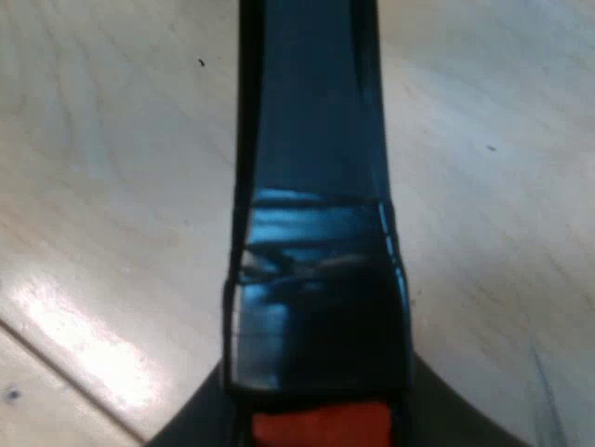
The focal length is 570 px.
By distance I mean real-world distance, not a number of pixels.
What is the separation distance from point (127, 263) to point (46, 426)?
6.9cm

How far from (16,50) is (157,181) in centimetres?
8.9

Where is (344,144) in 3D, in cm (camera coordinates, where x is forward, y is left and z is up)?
(8.6, -0.6, 1.3)

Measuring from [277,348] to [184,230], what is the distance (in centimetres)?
16.7

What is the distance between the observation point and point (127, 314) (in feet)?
0.753

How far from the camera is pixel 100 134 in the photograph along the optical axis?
246mm

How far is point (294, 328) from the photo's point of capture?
78 mm

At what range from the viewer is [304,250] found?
0.081 m

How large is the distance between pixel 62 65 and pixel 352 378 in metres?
0.228

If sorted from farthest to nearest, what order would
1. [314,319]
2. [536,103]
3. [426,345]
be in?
[536,103], [426,345], [314,319]

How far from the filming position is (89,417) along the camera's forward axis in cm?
22.2

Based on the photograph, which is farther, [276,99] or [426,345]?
[426,345]

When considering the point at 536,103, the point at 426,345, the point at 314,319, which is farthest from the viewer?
the point at 536,103

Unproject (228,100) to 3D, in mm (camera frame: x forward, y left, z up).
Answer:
(248, 34, 58)

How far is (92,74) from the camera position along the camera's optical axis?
9.90 inches

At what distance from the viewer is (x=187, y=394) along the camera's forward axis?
223 mm

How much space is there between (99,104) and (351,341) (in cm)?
20.7

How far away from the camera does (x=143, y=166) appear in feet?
0.795

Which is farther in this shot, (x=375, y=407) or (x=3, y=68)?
(x=3, y=68)

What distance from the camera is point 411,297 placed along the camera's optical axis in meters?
0.230

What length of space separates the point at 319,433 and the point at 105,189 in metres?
0.190

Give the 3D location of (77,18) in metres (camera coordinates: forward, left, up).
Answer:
(0.257, 0.103, 0.097)
